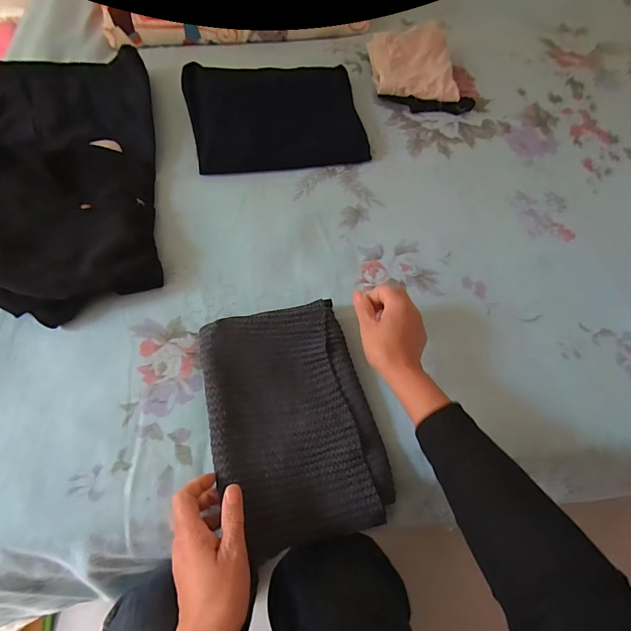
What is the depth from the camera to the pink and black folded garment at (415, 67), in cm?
80.9
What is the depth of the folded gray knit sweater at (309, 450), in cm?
45.2
